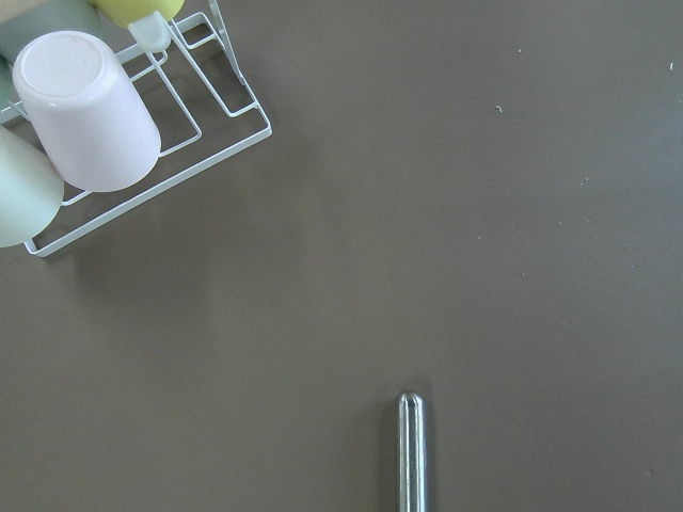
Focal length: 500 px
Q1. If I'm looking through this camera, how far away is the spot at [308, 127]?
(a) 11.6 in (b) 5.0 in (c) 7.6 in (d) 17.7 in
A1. d

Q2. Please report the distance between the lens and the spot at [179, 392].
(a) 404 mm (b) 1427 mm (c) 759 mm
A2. a

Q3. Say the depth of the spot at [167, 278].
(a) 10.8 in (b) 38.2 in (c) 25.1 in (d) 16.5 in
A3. d

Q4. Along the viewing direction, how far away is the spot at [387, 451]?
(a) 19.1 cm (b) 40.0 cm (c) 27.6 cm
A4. b

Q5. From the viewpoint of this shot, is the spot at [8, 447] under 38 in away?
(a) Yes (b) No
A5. a

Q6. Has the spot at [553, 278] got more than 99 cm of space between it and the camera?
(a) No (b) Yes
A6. a

